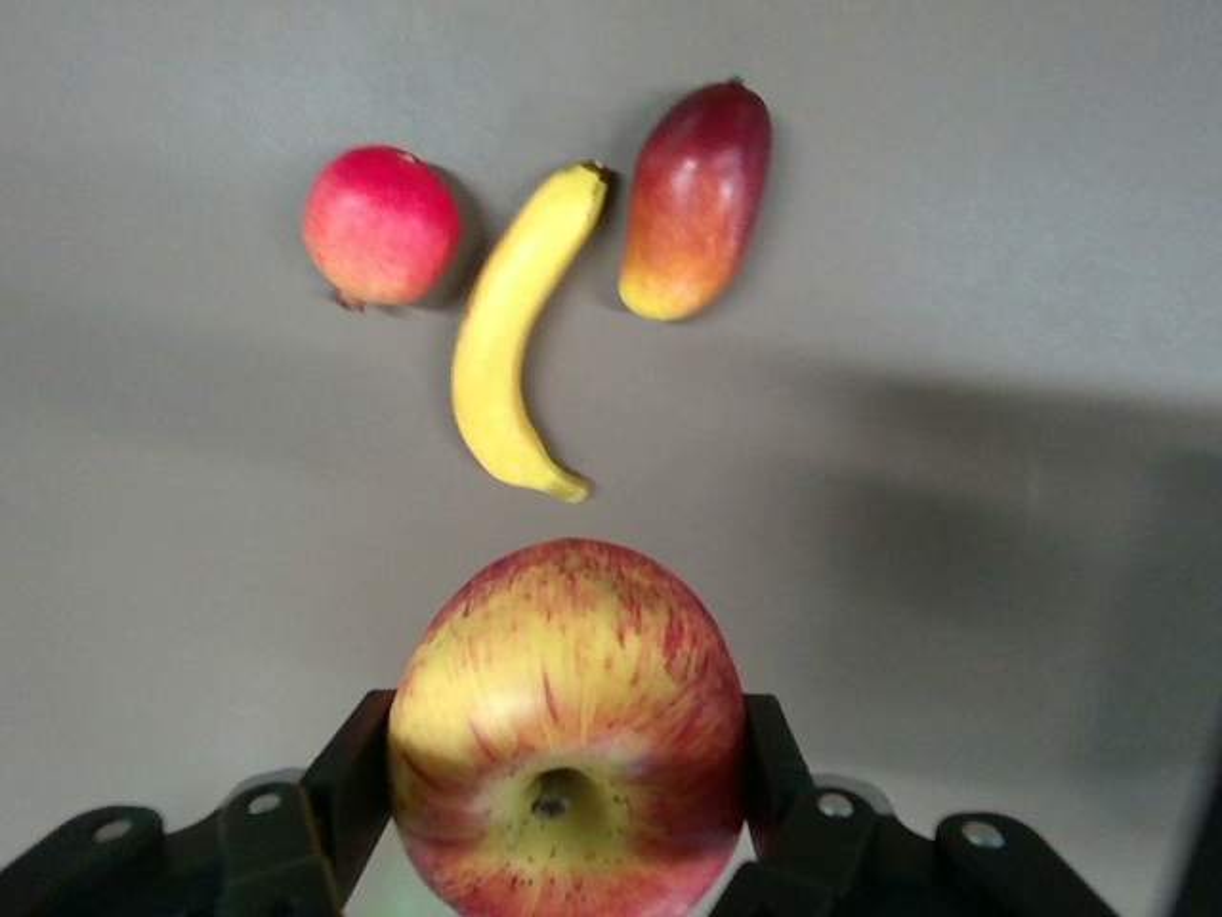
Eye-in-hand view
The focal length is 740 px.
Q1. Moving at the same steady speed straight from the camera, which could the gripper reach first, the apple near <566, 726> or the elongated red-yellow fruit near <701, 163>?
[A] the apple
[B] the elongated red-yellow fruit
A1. [A]

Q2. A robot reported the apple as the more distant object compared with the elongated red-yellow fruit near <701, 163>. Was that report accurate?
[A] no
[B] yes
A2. [A]

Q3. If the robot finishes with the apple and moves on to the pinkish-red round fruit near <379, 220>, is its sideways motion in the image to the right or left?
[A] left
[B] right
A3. [A]

